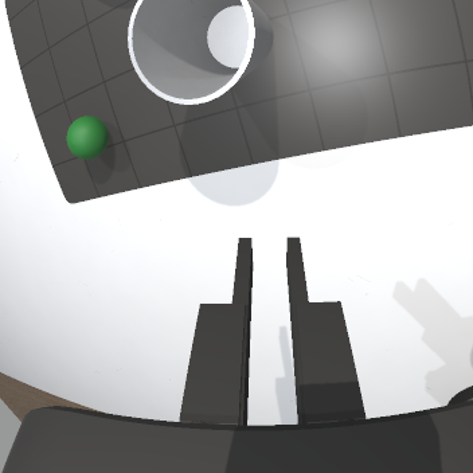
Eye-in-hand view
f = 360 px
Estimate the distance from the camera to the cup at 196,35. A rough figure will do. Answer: around 24 cm
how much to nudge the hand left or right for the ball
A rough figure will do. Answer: 15 cm left
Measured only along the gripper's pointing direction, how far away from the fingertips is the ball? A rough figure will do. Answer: around 14 cm
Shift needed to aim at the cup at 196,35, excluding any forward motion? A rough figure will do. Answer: 5 cm left; 9 cm up
